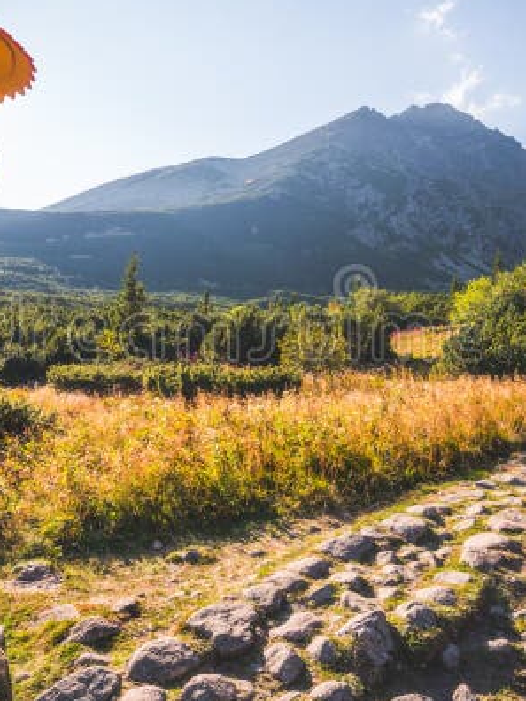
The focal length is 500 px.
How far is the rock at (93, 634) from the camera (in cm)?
347.4
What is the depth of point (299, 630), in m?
3.389
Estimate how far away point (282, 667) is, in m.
3.044
